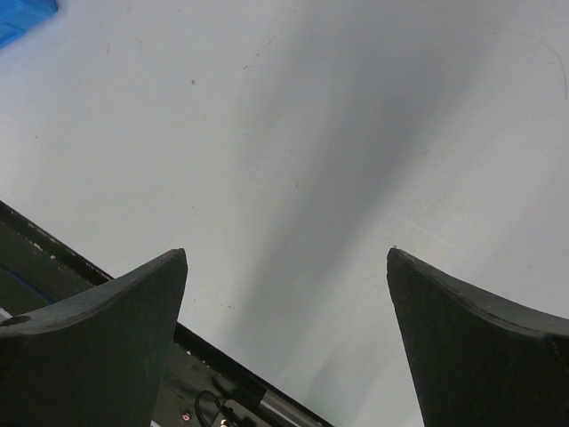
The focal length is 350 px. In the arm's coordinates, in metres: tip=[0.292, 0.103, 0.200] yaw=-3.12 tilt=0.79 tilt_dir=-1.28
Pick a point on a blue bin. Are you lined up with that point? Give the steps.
Blue bin: pixel (20, 15)
Where the gripper would land if it went straight down: (339, 207)
Error right in the image ≈ -0.301 m
Error up in the image ≈ 0.186 m
Image right, in the arm's axes = (cos(yaw), sin(yaw)) = (cos(-3.12), sin(-3.12)) = (-1.000, -0.022)
Image up, in the arm's axes = (-sin(yaw), cos(yaw)) = (0.022, -1.000)
Move = error right × image right + error up × image up = -0.301 × (-1.000, -0.022) + 0.186 × (0.022, -1.000) = (0.305, -0.179) m
New position = tip + move = (0.292, 0.103) + (0.305, -0.179) = (0.597, -0.076) m
Distance to move = √(0.305² + (-0.179)²) = 0.354 m
Lined up (within 0.02 m)? 0.354 ≥ 0.02, so no
